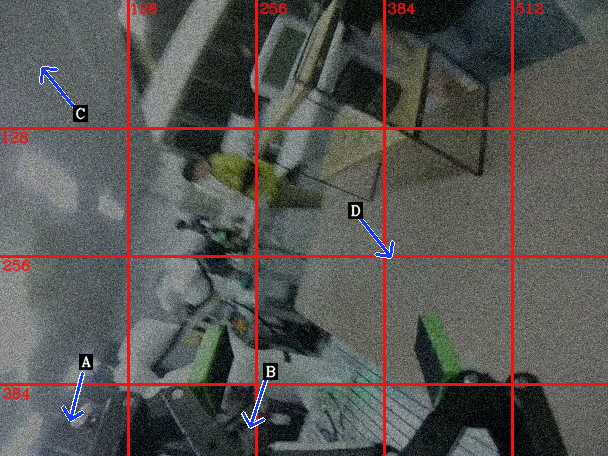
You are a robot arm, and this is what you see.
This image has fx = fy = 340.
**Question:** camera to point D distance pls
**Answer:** 0.75 metres.

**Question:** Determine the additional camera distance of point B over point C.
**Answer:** 0.89 metres.

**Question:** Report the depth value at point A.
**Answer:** 2.86 metres.

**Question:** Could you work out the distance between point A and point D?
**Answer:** 4.11 metres.

